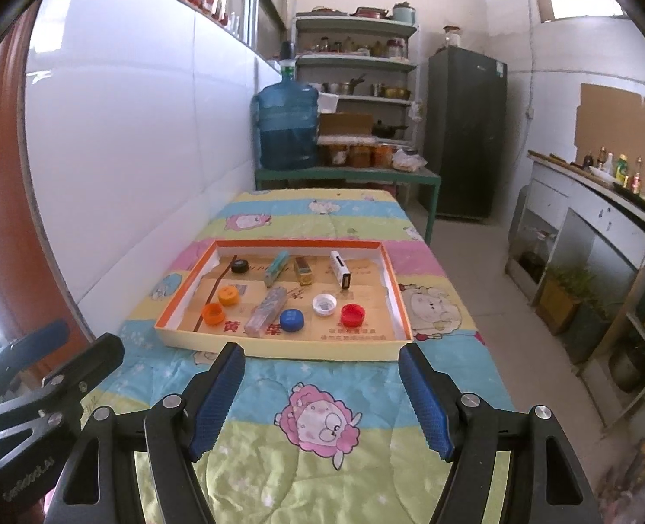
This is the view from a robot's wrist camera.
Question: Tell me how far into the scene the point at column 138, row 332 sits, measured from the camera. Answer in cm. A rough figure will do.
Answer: 30cm

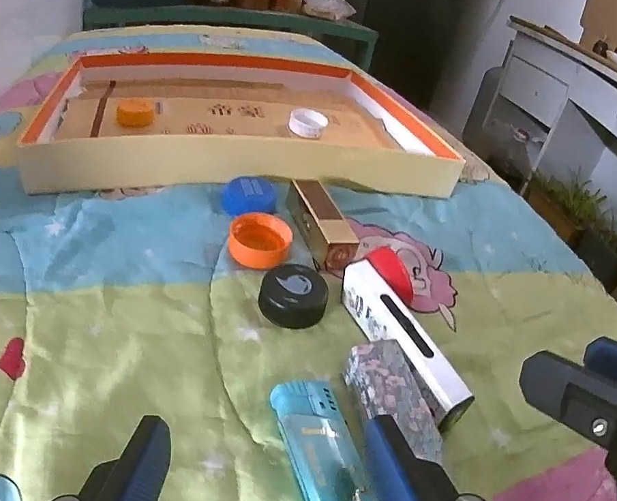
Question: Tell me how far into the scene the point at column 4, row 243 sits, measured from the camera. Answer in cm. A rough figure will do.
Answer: 17cm

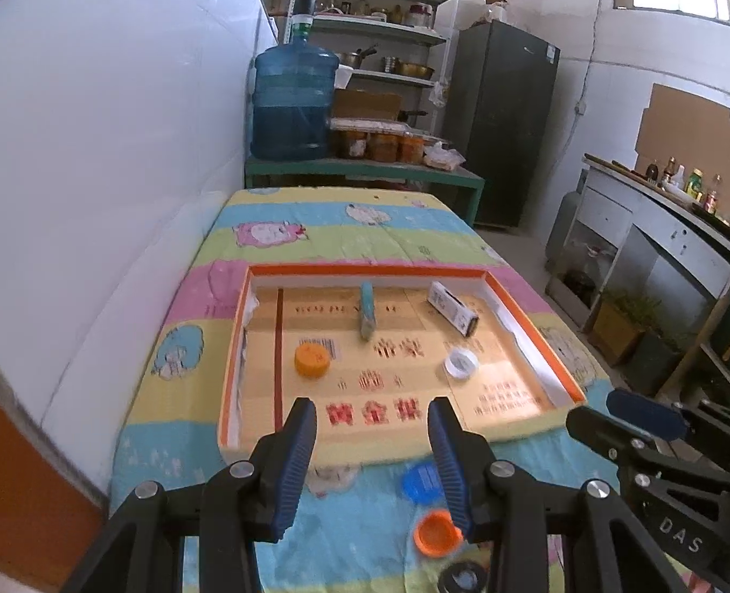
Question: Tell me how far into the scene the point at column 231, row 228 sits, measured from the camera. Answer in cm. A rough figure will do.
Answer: 52cm

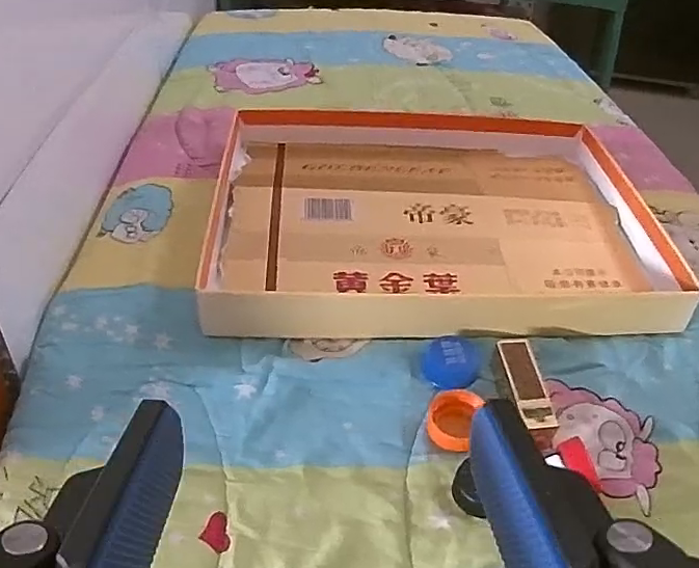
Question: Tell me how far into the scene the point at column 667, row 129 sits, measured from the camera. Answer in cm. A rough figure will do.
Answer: 188cm

